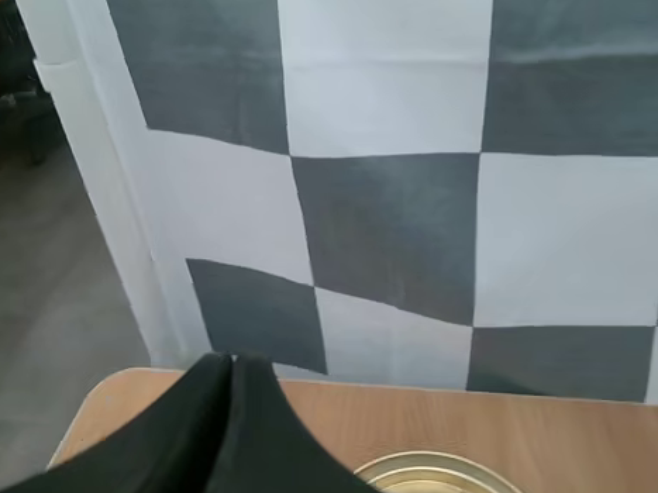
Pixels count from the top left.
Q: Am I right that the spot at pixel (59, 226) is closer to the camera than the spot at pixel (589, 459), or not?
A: No.
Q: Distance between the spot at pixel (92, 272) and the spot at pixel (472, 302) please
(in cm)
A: Straight line: 177.4 cm.
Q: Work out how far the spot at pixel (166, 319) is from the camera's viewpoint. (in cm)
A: The spot at pixel (166, 319) sits about 67.1 cm away.
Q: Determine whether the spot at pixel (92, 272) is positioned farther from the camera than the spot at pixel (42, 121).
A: No.
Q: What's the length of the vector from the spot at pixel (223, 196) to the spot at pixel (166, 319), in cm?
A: Roughly 22.5 cm.
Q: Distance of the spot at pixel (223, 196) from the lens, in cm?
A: It's about 52.4 cm away.
